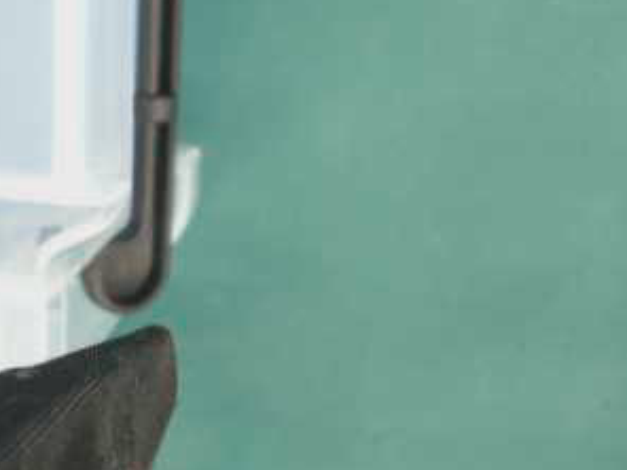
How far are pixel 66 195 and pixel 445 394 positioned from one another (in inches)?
7.99

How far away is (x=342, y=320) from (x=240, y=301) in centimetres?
3.2

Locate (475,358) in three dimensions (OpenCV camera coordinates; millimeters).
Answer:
(50, 38, 421)

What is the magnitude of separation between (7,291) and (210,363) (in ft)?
0.588

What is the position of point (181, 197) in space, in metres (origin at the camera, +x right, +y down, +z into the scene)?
(-0.038, -0.010, 0.397)

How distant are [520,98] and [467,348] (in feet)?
0.258

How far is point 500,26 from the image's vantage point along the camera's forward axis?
0.395 meters

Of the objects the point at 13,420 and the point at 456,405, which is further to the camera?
the point at 456,405

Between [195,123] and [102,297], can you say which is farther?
[195,123]

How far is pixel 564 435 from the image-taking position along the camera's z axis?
1.390 feet

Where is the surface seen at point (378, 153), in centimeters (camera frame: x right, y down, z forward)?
(1.9, -2.4, 40.8)

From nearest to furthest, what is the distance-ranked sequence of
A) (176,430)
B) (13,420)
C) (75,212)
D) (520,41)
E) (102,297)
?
(13,420)
(75,212)
(102,297)
(520,41)
(176,430)

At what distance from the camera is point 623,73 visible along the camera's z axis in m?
0.394

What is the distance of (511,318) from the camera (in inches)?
16.39

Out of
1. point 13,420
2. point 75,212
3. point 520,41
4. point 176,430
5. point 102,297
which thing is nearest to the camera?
point 13,420

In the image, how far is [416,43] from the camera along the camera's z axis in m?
0.398

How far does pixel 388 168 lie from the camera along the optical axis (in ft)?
1.341

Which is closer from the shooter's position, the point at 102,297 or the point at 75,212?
the point at 75,212

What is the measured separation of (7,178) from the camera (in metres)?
0.250

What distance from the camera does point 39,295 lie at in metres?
0.256

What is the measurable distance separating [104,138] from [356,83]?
0.528 ft

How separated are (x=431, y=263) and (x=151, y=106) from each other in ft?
0.450

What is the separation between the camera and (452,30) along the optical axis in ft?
1.301
